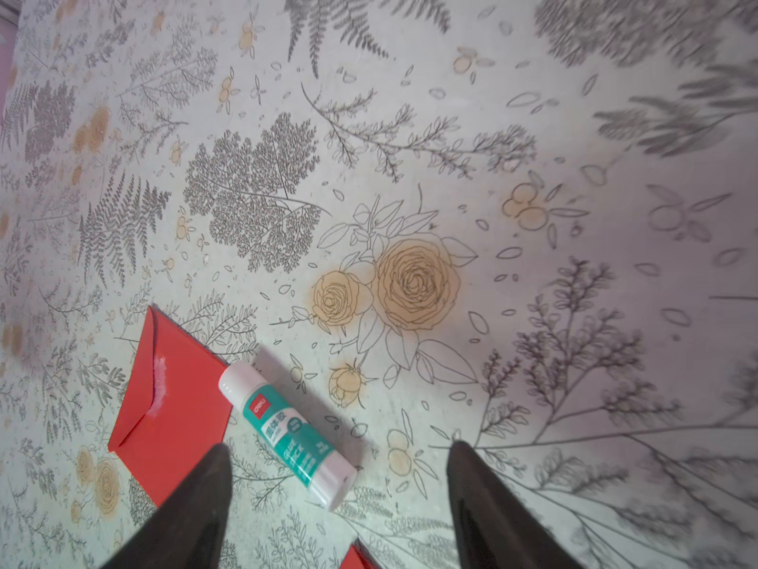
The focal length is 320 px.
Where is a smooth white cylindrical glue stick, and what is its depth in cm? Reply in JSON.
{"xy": [315, 462], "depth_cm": 14.2}
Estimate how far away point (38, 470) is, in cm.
31.7
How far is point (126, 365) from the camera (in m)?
0.254
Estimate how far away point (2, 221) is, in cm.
45.8
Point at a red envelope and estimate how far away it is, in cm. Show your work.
Location: (175, 410)
Edge pixels: (149, 495), (195, 340)
Span in the image = sqrt((195 - 149)^2 + (495 - 340)^2) = 162 px
Real span: about 10.9 cm
Distance from the camera = focal length * real span / span in the image = 320 * 10.9 / 162 = 21.5 cm
